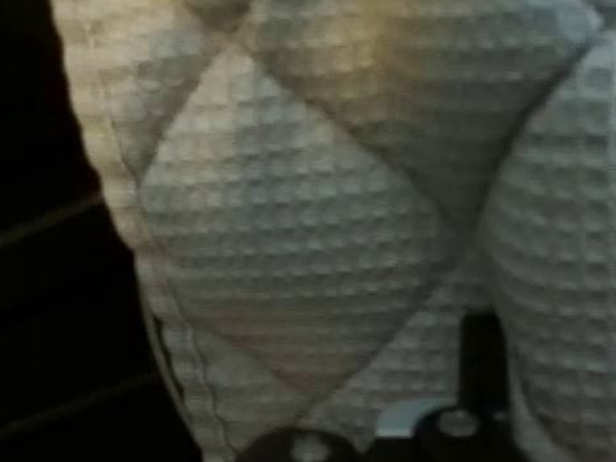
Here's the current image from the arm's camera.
At what distance from the camera does the spot at (x=358, y=266) appear?
1) 14.8 centimetres
2) 7.3 centimetres
3) 29.9 centimetres
4) 60.2 centimetres
Answer: 1)
From this vantage point, how far off is the spot at (x=137, y=121)?
1) 25.8 centimetres
2) 15.3 centimetres
Answer: 2)
What's the range from the camera to the spot at (x=409, y=186)?
1) 14.4 centimetres
2) 8.0 centimetres
Answer: 1)
How far into the scene is the spot at (x=442, y=388), counting from the camera?
1) 15.8 centimetres
2) 7.9 centimetres
Answer: 1)
